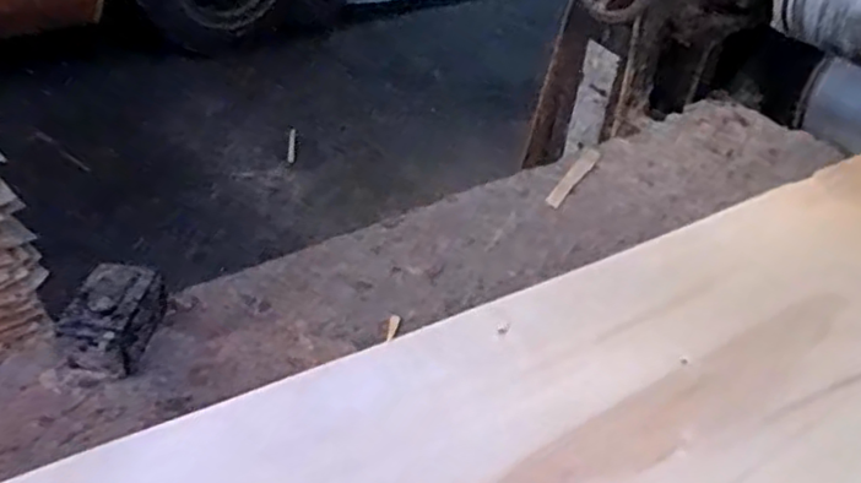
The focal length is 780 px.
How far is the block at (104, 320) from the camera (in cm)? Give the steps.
Edges: (139, 265), (82, 368)
True size ≈ 12.4 cm
Size in the image = √((139 - 82)² + (368 - 265)²) = 118 px
Depth = focal length · true size / size in the image = 780 · 12.4 / 118 = 82.0 cm
